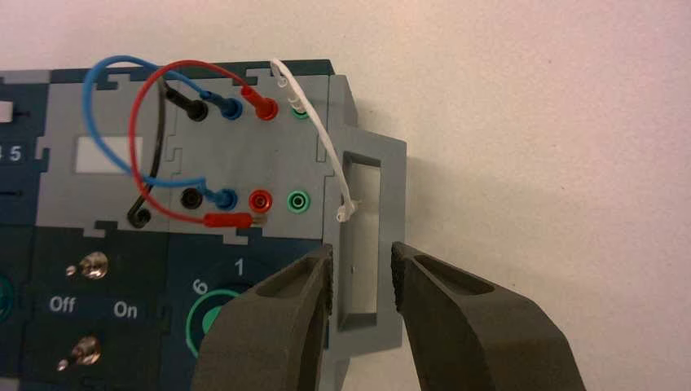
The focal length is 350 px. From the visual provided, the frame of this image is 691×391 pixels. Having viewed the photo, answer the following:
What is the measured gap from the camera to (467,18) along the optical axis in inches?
11.33

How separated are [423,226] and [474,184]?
0.173ft

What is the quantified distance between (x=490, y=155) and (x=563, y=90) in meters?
0.077

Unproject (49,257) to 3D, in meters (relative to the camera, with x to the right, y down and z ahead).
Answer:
(-0.197, 0.043, 0.230)

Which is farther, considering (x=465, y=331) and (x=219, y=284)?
(x=219, y=284)

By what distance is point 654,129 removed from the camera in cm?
25.9

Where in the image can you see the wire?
[320,134]

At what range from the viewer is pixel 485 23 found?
28.5 cm

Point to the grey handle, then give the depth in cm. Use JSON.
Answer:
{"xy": [389, 204], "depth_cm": 20.0}

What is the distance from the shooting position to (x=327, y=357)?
0.648ft

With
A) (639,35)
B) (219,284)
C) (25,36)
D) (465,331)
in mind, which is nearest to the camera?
(465,331)

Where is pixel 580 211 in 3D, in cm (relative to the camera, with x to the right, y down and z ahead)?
(18.0, 1.3, 26.2)

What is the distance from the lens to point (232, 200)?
0.212m

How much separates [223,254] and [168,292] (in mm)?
44

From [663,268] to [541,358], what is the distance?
0.872ft

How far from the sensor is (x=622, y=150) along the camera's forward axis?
10.30 inches

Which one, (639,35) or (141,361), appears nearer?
(141,361)

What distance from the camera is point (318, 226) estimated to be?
204 mm

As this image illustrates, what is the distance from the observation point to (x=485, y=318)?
0.076 m

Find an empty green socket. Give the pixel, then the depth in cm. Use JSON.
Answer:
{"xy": [299, 200], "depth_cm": 20.7}
